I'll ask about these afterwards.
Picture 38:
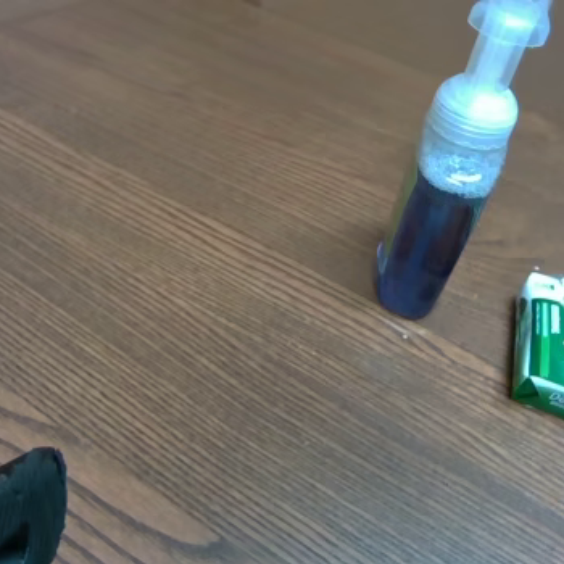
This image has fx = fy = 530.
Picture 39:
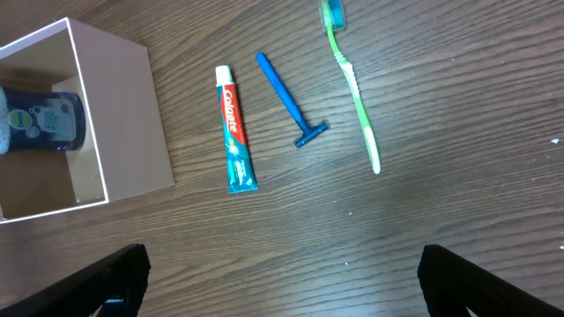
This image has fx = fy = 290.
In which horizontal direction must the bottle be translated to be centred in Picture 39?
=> right
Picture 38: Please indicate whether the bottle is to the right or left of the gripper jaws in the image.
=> right
